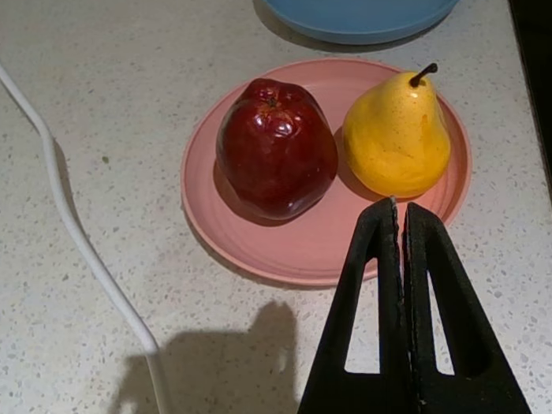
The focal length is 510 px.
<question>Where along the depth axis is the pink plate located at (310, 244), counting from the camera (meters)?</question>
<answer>0.327 m.</answer>
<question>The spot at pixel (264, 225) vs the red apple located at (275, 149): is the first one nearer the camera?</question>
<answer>No.</answer>
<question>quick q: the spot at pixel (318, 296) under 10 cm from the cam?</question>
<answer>No.</answer>
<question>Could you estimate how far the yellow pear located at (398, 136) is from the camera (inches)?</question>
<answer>11.5 in.</answer>
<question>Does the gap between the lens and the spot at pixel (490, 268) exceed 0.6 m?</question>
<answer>No.</answer>
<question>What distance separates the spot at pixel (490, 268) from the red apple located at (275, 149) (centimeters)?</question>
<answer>15.3 cm.</answer>
